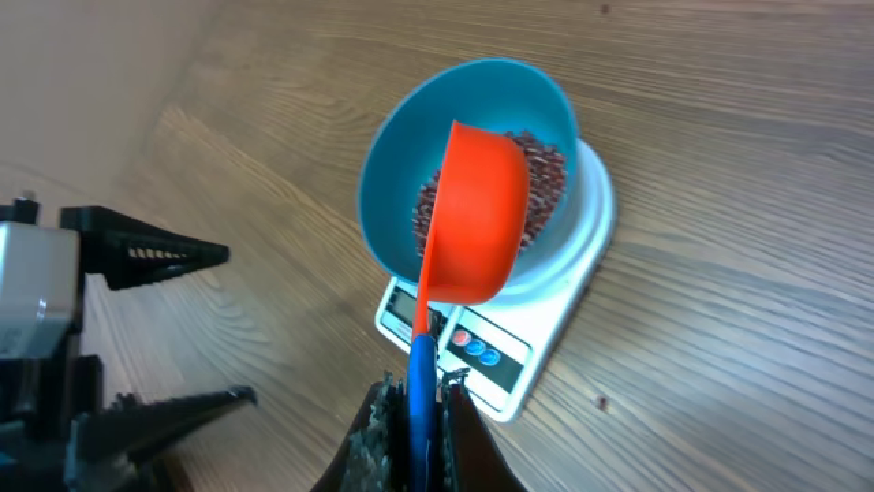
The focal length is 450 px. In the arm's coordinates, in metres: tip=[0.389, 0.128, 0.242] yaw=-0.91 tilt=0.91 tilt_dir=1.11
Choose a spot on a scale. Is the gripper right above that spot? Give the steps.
Scale: at (499, 334)
Going straight down, the gripper lands at: (614, 409)
Error right in the picture ~ -0.073 m
Error up in the picture ~ 0.053 m
Picture right, in the arm's axes = (cos(yaw), sin(yaw)) = (cos(-0.91), sin(-0.91)) = (0.614, -0.790)
Picture up, in the arm's axes = (-sin(yaw), cos(yaw)) = (0.790, 0.614)
Move = error right * picture right + error up * picture up = -0.073 * (0.614, -0.790) + 0.053 * (0.790, 0.614) = (-0.003, 0.090) m
New position = tip + move = (0.389, 0.128) + (-0.003, 0.090) = (0.386, 0.218) m
Length of the move = sqrt((-0.003)**2 + 0.090**2) = 0.090 m
Lined up (within 0.02 m)? 0.090 >= 0.02, so no
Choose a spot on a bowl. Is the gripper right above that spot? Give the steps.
Bowl: at (493, 94)
Going straight down, the gripper lands at: (614, 409)
Error right in the picture ~ -0.046 m
Error up in the picture ~ 0.222 m
Picture right, in the arm's axes = (cos(yaw), sin(yaw)) = (cos(-0.91), sin(-0.91)) = (0.614, -0.790)
Picture up, in the arm's axes = (-sin(yaw), cos(yaw)) = (0.790, 0.614)
Move = error right * picture right + error up * picture up = -0.046 * (0.614, -0.790) + 0.222 * (0.790, 0.614) = (0.147, 0.173) m
New position = tip + move = (0.389, 0.128) + (0.147, 0.173) = (0.536, 0.301) m
Length of the move = sqrt(0.147**2 + 0.173**2) = 0.227 m
Lined up (within 0.02 m)? 0.227 >= 0.02, so no
